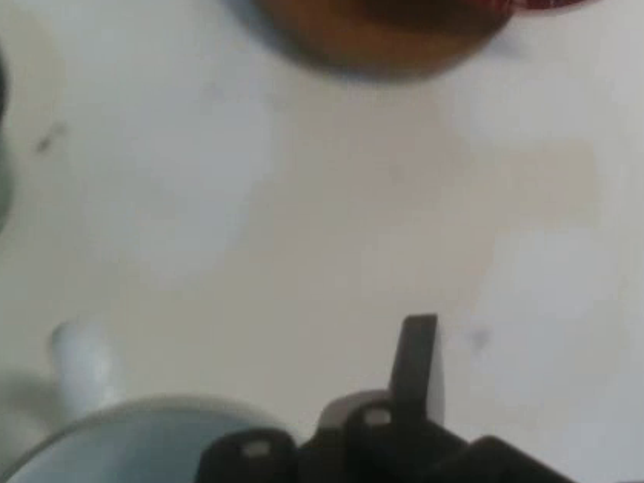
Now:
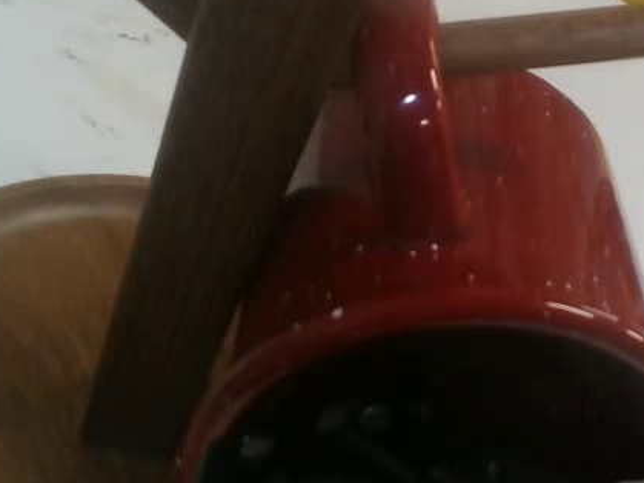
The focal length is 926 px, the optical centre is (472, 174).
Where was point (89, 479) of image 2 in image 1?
out of view
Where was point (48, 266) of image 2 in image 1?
out of view
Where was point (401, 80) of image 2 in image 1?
out of view
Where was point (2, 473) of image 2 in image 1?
out of view
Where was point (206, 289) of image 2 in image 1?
out of view
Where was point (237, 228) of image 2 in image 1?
out of view
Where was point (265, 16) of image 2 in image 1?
out of view
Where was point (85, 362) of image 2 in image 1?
out of view
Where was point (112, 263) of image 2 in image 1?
out of view
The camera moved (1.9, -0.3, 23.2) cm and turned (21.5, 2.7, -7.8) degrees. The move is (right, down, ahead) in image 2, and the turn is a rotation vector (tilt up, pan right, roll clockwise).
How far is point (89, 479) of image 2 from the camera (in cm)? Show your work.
In image 1: out of view, so can't triangulate
Depth by eye ≈ 21.4 cm
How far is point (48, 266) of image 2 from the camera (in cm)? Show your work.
In image 1: out of view, so can't triangulate
Depth by eye ≈ 24.6 cm
